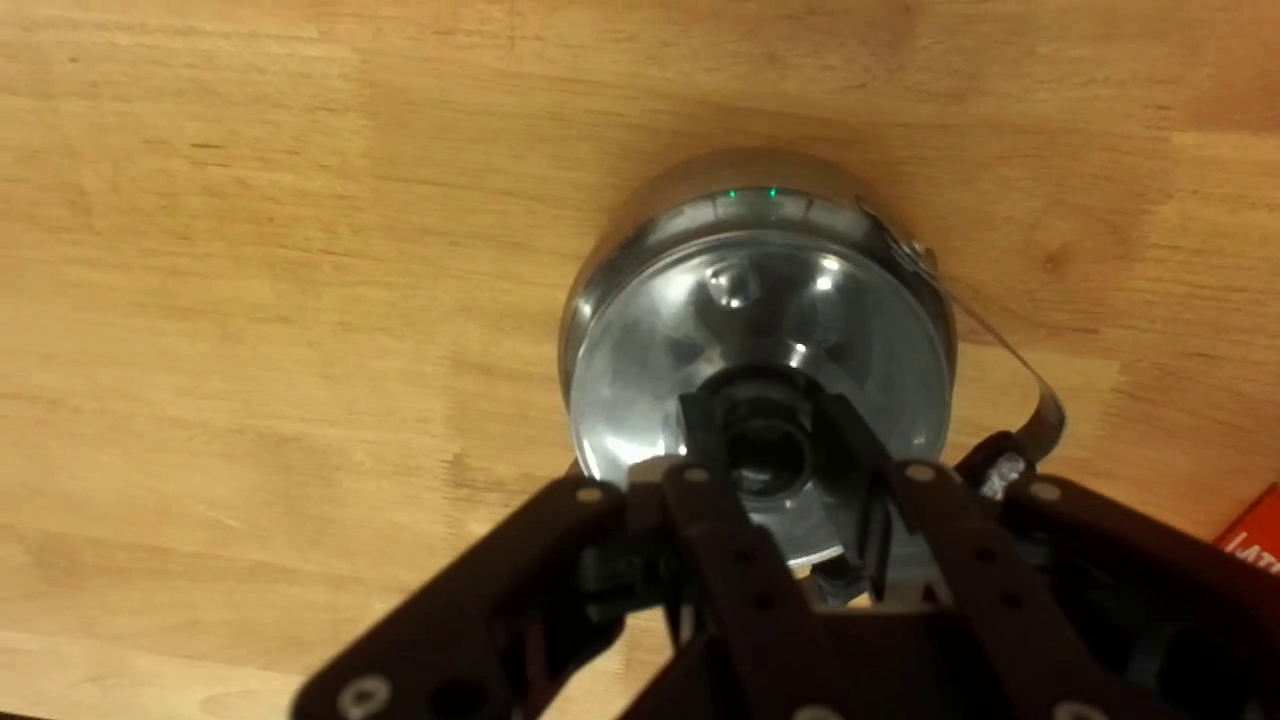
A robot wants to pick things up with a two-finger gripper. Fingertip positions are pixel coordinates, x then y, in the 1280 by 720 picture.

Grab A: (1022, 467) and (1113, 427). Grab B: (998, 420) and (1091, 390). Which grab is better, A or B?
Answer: B

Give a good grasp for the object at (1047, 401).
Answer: [[998, 426], [1091, 384]]

